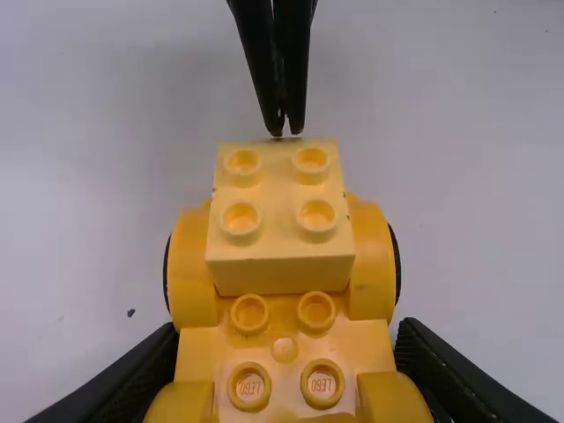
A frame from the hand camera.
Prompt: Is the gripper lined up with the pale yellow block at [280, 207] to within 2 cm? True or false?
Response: False.

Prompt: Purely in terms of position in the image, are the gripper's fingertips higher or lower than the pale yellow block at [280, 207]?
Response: Lower.

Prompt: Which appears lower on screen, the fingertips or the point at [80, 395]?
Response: The point at [80, 395].

